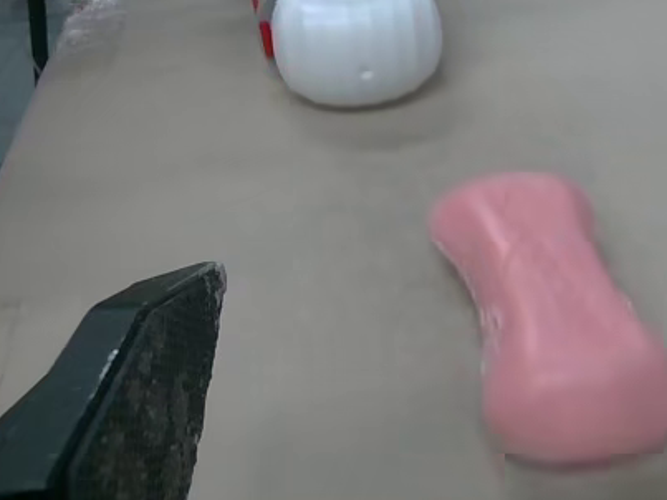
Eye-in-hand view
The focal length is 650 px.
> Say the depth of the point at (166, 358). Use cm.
8.0cm
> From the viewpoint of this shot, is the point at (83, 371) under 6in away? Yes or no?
yes
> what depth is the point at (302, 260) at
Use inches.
7.8in
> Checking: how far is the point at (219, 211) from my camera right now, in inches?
8.6in
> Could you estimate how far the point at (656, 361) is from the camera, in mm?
135mm
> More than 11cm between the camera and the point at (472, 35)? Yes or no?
yes
